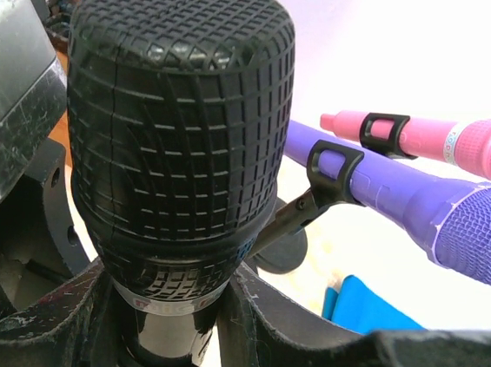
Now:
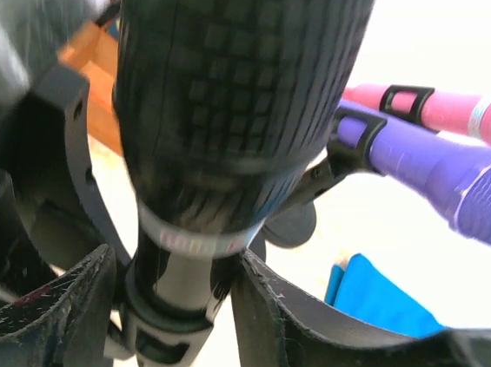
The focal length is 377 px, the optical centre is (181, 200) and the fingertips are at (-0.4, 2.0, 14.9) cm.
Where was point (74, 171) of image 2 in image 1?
[55, 233]
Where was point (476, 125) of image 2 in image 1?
[451, 151]
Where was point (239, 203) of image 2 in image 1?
[200, 273]
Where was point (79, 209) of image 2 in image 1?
[63, 268]
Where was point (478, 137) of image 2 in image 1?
[453, 163]
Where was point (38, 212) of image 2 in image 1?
[23, 270]
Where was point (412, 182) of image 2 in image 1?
[391, 214]
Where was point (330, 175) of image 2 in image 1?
[314, 206]
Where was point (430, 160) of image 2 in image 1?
[407, 191]
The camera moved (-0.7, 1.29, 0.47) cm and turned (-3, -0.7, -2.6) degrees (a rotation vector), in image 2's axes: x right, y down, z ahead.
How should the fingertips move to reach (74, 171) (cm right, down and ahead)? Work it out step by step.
Match in image 1: (55, 233)
Lens distortion: small
Without the rotation = (55, 233) rotated by (3, 0.7, 2.6) degrees = (60, 207)
Parallax in y = 207 - 171 = 36 px
Pixels from centre = 207 - 200 = 7 px
Depth = (focal length × move down - pixels from centre × move ahead) / parallax = (377 × 1.29 - 7 × 0.47) / 36 = (486.33 - 3.29) / 36 = 483.04 / 36 = 13.4 cm
Right of the camera = (x - centre x) × depth / focal length = (74 - 181) × 13.4 / 377 = -3.8 cm
Down from the camera = (y - centre y) × depth / focal length = (171 - 200) × 13.4 / 377 = -1.0 cm
Offset = (right, down, depth) - fingertips = (-3.8, -1.0, 13.4) - (-0.4, 2.0, 14.9) = (-3.4, -3.0, -1.5) cm
Would closing now pinch that exact spot? no
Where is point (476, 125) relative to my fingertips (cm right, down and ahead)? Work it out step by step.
Match in image 1: (451, 151)
Lens distortion: small
Without the rotation = (451, 151) rotated by (3, 0.7, 2.6) degrees = (463, 143)
Parallax in y = 143 - 125 = 18 px
Pixels from centre = 143 - 200 = -57 px
Depth = (focal length × move down - pixels from centre × move ahead) / parallax = (377 × 1.29 - (-57) × 0.47) / 18 = (486.33 - (-26.79)) / 18 = 513.12 / 18 = 28.5 cm
Right of the camera ≈ 22.6 cm
Down from the camera ≈ -5.8 cm
Offset = (right, down, depth) - fingertips = (22.6, -5.8, 28.5) - (-0.4, 2.0, 14.9) = (23.0, -7.8, 13.6) cm
Would closing now pinch that exact spot? no
